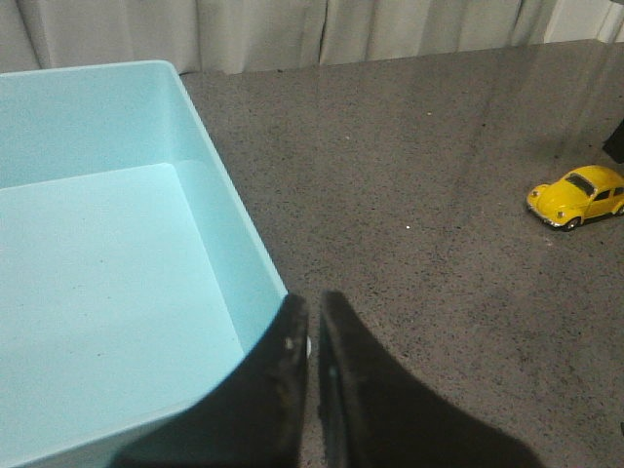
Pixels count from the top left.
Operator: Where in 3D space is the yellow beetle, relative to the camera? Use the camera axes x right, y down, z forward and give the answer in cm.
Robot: 25.3, -2.0, 44.2
